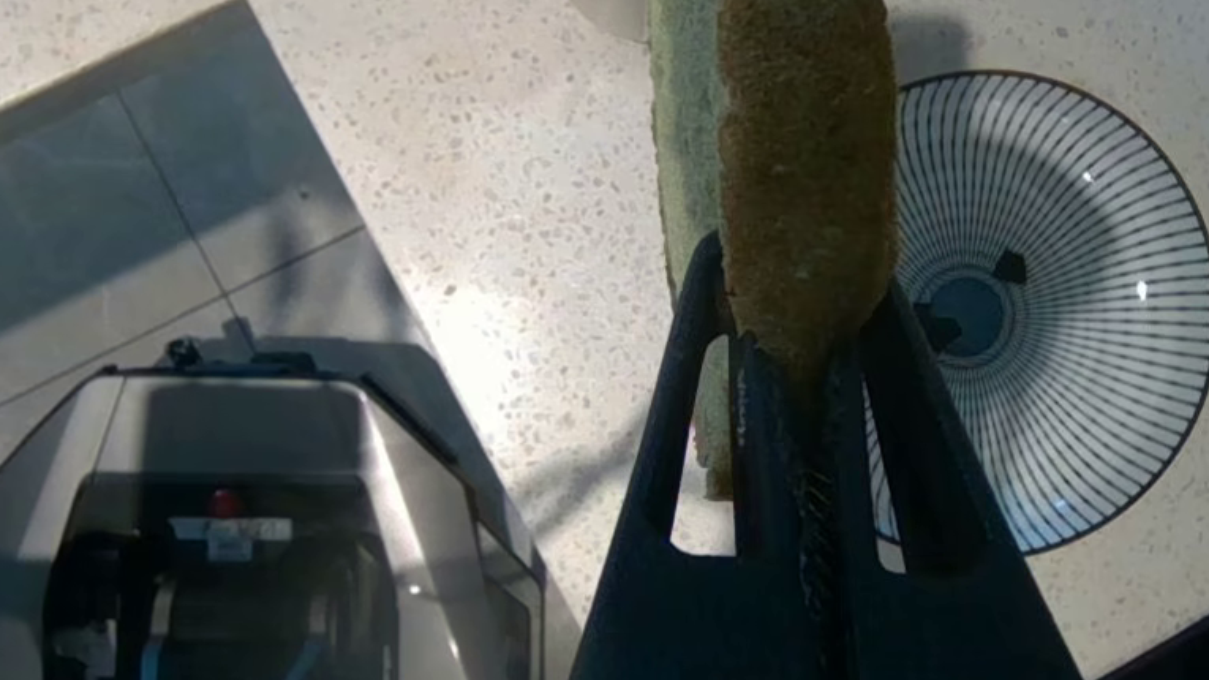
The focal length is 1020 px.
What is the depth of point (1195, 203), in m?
0.408
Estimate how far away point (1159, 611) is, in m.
0.416
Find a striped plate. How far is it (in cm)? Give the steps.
Location: (1058, 266)
Endpoints: (972, 72), (1152, 481)
Size in the image = √((1152 − 972)² + (481 − 72)²) = 447 px
True size ≈ 16.6 cm
Distance from the camera = focal length × true size ÷ size in the image = 1020 × 16.6 ÷ 447 = 37.9 cm
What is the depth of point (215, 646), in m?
1.009
